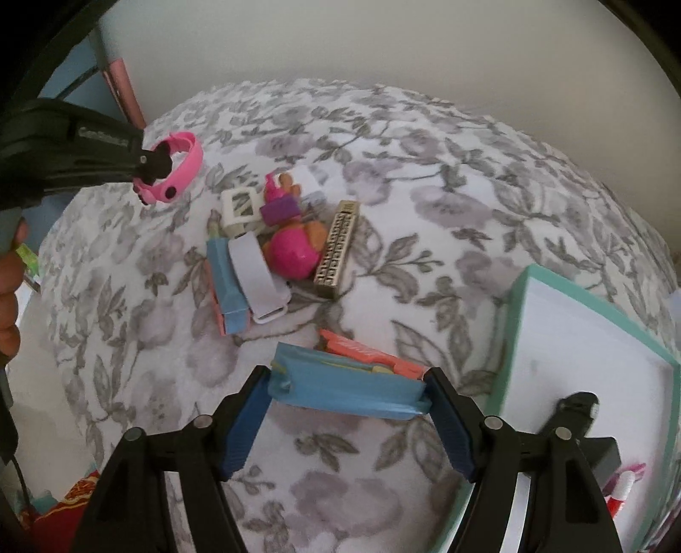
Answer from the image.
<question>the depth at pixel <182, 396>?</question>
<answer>Roughly 15.6 cm from the viewpoint.</answer>
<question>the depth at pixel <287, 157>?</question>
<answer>Roughly 26.5 cm from the viewpoint.</answer>
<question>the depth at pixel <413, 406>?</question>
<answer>Roughly 9.7 cm from the viewpoint.</answer>
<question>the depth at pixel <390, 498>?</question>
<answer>Roughly 12.4 cm from the viewpoint.</answer>
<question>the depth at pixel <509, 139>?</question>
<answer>Roughly 28.2 cm from the viewpoint.</answer>
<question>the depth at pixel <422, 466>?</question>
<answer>Roughly 13.2 cm from the viewpoint.</answer>
